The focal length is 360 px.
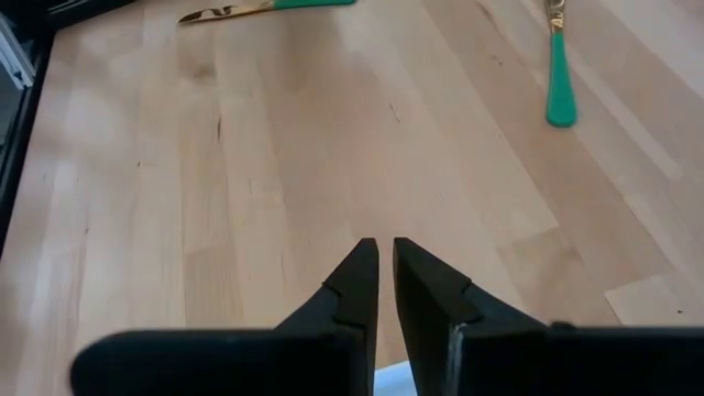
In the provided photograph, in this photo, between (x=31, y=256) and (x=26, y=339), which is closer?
(x=26, y=339)

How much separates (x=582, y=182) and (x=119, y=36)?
1.821 feet

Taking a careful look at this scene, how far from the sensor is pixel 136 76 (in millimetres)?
423

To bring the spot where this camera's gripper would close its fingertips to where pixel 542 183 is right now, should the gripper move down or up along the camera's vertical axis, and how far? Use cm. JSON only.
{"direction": "up", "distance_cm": 2.9}

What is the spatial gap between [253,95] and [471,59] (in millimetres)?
215

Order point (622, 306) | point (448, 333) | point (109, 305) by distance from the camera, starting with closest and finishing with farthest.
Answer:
point (448, 333) → point (622, 306) → point (109, 305)

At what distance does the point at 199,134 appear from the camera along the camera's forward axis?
1.174ft

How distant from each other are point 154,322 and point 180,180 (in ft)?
0.42

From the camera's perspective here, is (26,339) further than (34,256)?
No

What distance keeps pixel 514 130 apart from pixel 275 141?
0.21 m

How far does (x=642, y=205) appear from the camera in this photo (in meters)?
0.24

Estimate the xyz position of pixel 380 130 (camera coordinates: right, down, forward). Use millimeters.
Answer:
(26, -59, 316)

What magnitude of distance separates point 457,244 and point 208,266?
7.60 inches

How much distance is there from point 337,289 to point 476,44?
33.6 centimetres

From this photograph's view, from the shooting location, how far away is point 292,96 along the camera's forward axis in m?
0.36

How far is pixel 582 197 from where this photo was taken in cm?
25.4

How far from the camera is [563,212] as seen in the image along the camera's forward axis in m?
0.25

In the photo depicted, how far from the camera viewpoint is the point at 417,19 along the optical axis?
371mm

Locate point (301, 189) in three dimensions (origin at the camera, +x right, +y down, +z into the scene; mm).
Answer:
(-41, -7, 304)

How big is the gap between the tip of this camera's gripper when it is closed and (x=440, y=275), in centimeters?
3.0

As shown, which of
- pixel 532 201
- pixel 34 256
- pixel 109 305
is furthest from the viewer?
pixel 34 256

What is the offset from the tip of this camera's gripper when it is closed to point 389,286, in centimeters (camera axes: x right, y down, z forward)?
(1.7, 4.3, 14.4)

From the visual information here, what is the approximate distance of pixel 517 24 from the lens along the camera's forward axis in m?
0.34

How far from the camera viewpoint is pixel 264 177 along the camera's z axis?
0.32 metres

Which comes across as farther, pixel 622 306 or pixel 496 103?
pixel 496 103

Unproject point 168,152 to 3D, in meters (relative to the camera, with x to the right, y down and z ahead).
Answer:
(-0.180, -0.045, 0.355)

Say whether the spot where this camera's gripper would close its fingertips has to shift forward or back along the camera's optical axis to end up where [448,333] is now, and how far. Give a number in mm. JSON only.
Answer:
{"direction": "back", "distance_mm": 45}
